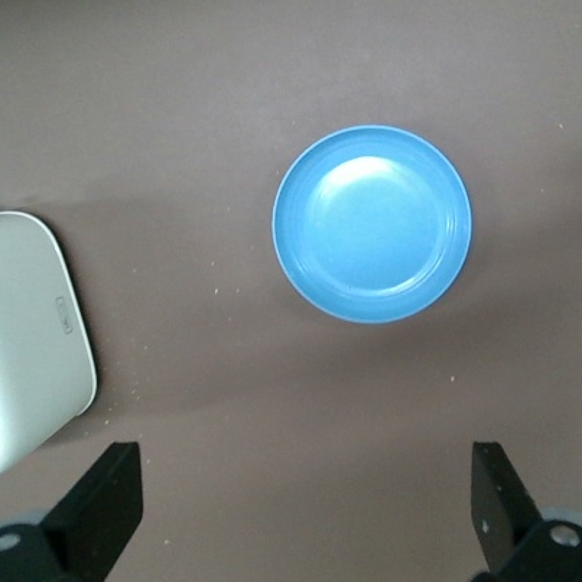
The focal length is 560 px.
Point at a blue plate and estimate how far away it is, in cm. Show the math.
Location: (373, 207)
Edges: (273, 224), (470, 224)
Apparent size = 470 - 273 = 197 px
Actual size: about 19.7 cm
Distance from the camera = focal length * actual size / apparent size = 560 * 19.7 / 197 = 56.0 cm
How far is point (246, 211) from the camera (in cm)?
58.9
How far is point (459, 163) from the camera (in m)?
0.574
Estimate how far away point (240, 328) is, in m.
0.605
